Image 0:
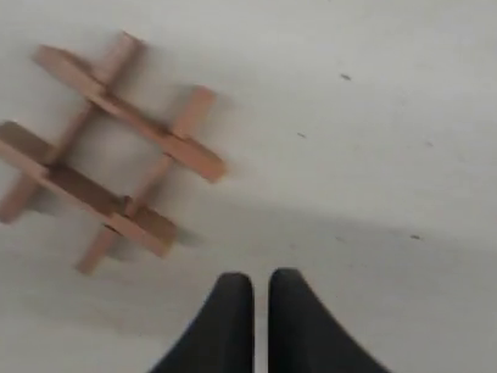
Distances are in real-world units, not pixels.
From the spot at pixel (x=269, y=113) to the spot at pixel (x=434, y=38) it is 6.7 centimetres.
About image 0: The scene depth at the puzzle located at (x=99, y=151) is 22.2 centimetres.
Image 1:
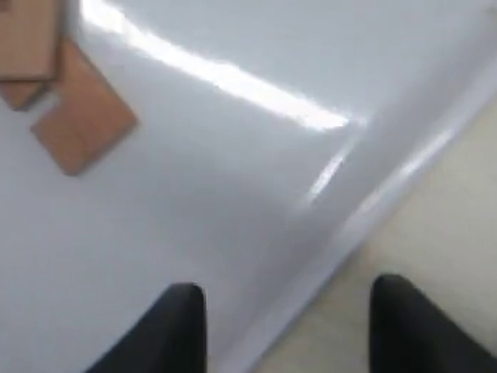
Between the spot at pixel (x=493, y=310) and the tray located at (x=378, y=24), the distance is 8.7 centimetres.
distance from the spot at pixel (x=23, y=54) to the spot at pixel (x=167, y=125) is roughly 4.5 centimetres
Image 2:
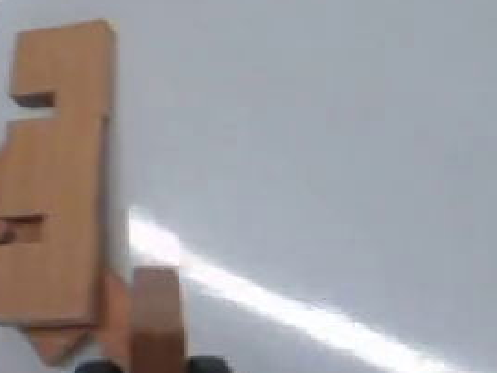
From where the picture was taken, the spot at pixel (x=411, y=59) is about 20.4 centimetres away.
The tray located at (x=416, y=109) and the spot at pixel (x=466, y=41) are 1.8 centimetres apart.
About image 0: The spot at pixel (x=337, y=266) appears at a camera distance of 23.8 centimetres.
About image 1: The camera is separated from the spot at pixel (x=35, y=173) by 21.0 centimetres.
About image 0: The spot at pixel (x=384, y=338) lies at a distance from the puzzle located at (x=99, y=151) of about 13.5 centimetres.
